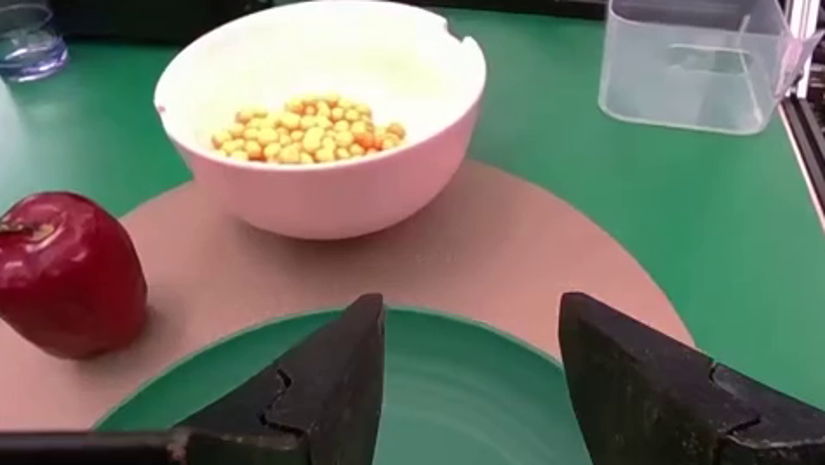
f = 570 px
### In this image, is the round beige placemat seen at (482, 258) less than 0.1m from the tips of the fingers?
No

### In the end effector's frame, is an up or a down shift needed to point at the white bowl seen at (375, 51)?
Up

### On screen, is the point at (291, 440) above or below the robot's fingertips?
Below

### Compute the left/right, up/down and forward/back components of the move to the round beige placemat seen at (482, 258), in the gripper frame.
Right: 0.026m; down: 0.081m; forward: 0.216m

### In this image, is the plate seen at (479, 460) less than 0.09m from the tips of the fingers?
No

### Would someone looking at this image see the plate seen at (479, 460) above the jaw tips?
No

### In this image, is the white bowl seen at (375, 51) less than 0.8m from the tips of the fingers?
Yes

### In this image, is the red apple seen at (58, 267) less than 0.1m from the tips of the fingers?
No

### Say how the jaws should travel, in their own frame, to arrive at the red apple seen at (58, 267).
Left: 0.169m; down: 0.047m; forward: 0.125m

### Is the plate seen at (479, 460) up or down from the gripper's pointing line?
Down

